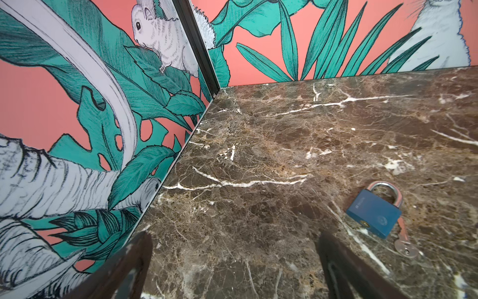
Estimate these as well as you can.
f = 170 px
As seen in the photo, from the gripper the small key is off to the right.
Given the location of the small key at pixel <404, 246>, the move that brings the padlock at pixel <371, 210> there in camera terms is 22 millimeters to the right, 32 millimeters down and 19 millimeters back.
